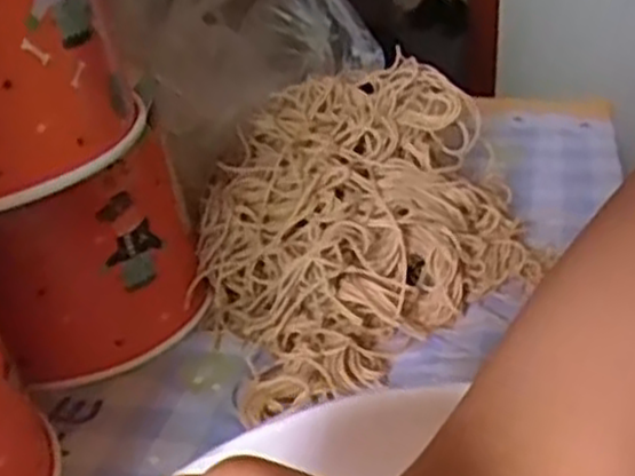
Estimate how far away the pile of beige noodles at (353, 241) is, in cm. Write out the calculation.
Edges: (239, 415), (552, 254)
Physical span ≈ 19.7 cm
Span in pixels = √((552 − 239)² + (415 − 254)²) = 352 px
Focal length ≈ 880 px
Distance = focal length × physical span / span in pixels = 880 × 19.7 / 352 = 49.2 cm
